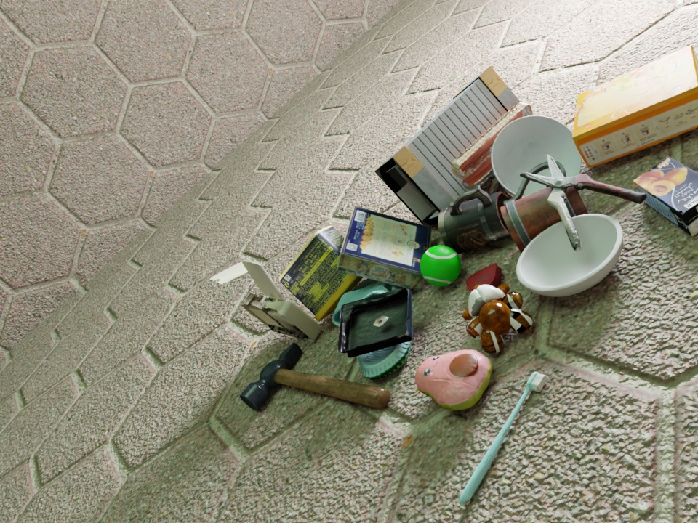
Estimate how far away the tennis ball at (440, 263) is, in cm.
105.8
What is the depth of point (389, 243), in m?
1.115
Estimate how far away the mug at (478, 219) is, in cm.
106.6
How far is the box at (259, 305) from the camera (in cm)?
118.7
